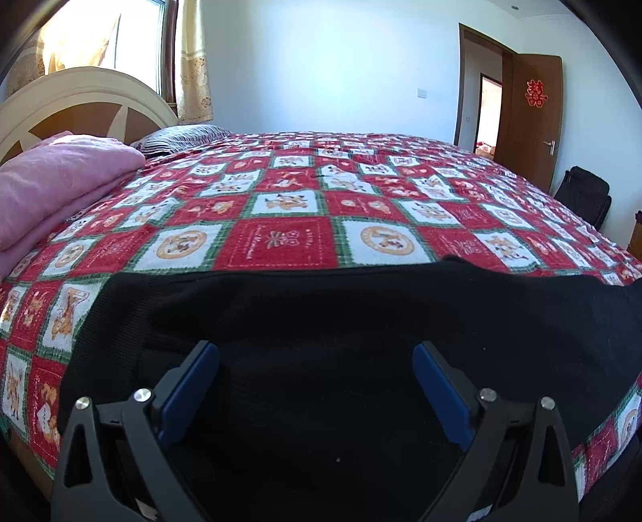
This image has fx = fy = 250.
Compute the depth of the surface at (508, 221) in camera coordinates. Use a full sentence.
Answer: The range from the camera to the surface at (508, 221) is 28.9 cm.
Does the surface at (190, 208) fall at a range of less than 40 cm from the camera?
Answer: yes
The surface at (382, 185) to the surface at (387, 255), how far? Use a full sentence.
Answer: A string stretched from the surface at (382, 185) to the surface at (387, 255) would measure 24.6 cm.
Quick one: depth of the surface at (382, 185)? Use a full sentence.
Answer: The estimated depth of the surface at (382, 185) from the camera is 39.3 cm.
